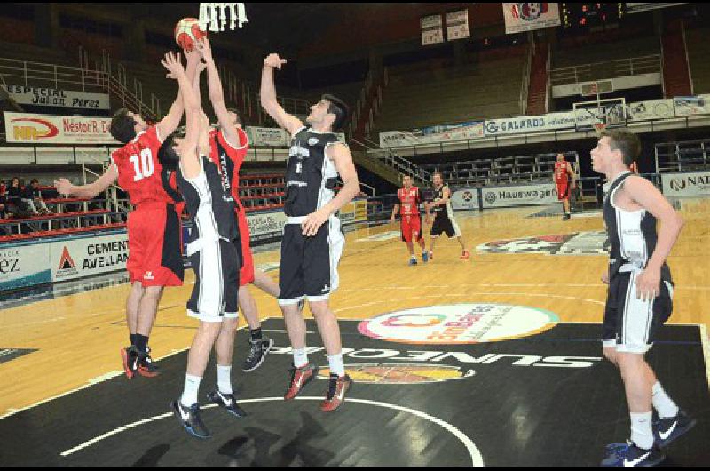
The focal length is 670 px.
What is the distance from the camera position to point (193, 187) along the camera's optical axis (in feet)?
13.9

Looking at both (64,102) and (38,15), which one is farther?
(38,15)

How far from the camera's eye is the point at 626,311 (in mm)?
3516

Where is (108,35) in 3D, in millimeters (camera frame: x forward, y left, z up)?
(29234, 10779, 8759)

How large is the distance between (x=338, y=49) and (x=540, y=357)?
1398 inches

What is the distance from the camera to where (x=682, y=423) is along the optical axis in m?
3.78

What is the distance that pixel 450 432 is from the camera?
4.08 metres

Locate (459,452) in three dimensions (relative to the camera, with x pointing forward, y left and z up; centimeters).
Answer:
(375, -59, -122)

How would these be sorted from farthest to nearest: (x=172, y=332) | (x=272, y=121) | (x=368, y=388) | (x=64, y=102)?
(x=272, y=121), (x=64, y=102), (x=172, y=332), (x=368, y=388)

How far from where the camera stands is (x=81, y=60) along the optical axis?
26.3 m

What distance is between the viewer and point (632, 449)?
348cm

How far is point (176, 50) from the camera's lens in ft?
101

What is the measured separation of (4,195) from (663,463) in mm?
14334

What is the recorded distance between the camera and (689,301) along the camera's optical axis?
7914mm

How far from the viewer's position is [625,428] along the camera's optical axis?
3.95 meters

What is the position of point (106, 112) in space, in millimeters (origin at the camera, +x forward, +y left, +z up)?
(23406, 8723, 4307)

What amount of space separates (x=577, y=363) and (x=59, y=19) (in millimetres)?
27411

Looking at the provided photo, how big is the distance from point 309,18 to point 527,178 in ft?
42.9

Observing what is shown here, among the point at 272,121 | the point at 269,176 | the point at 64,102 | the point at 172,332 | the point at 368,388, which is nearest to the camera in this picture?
the point at 368,388

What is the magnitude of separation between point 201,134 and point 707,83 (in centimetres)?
3048

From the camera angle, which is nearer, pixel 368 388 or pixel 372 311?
pixel 368 388

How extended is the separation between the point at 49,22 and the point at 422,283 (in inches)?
889

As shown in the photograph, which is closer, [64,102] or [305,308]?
[305,308]
